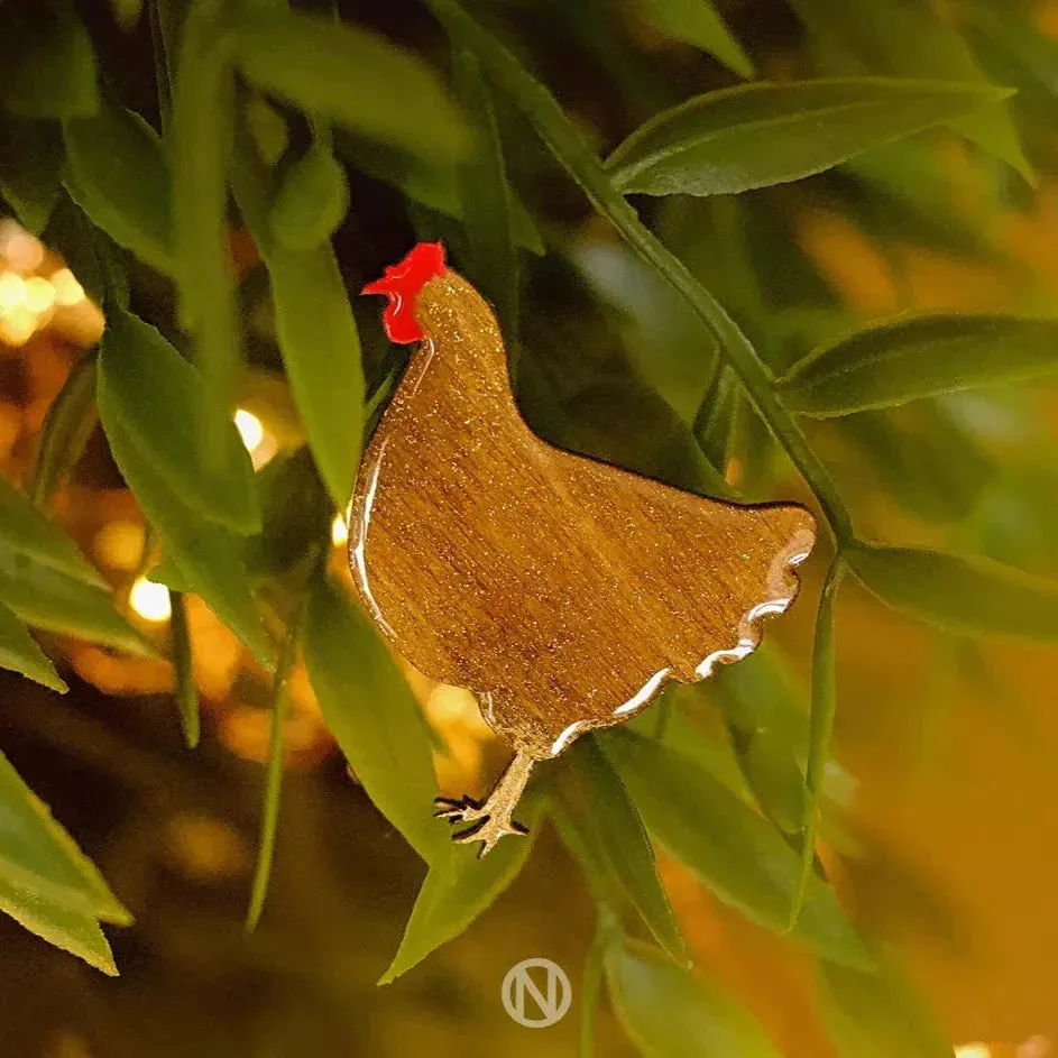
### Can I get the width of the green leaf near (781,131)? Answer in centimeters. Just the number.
0.8

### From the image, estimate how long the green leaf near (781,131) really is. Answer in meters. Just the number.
0.032

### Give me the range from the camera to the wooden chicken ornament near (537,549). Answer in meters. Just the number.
0.123

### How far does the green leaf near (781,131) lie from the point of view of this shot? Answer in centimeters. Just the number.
12.0

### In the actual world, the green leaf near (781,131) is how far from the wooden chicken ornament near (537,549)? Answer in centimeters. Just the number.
3.9

